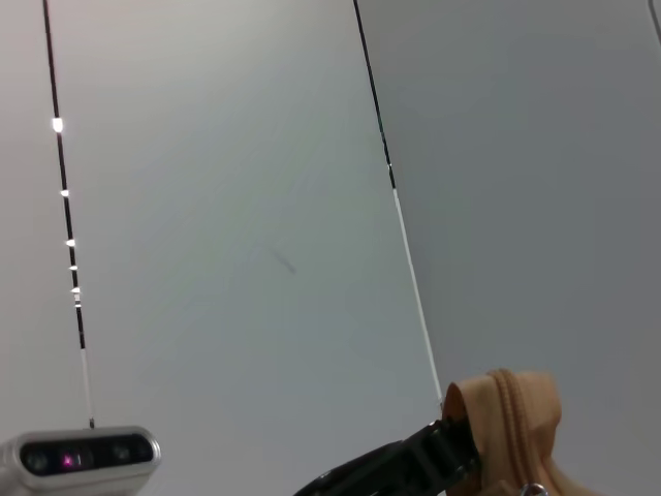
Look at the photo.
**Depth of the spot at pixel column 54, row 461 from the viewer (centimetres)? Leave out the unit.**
27.1

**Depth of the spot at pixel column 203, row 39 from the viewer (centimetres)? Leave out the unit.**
77.6

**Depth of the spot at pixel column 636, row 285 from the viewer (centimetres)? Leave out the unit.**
52.3

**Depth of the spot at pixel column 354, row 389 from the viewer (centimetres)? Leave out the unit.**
74.0

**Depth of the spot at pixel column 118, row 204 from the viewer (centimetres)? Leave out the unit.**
70.0

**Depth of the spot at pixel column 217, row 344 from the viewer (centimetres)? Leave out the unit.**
70.0

